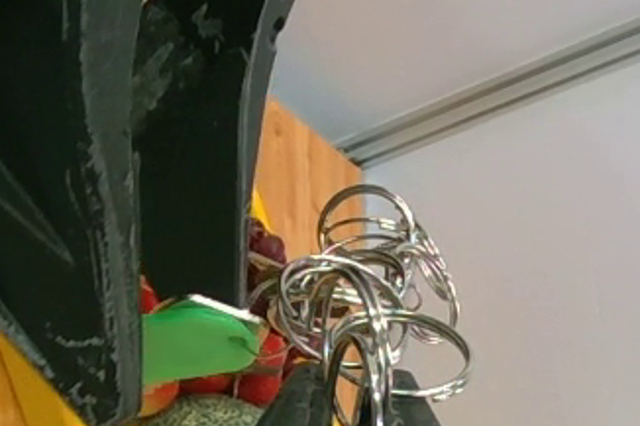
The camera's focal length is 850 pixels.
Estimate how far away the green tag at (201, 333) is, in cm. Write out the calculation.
Real size ≈ 1.8 cm
Edges: (195, 298), (208, 373)
Size in the image = √((208 - 195)² + (373 - 298)²) = 76 px
Distance from the camera = focal length · real size / size in the image = 850 · 1.8 / 76 = 20.1 cm
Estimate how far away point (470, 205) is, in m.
0.904
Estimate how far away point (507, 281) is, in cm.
84.7
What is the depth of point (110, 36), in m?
0.139
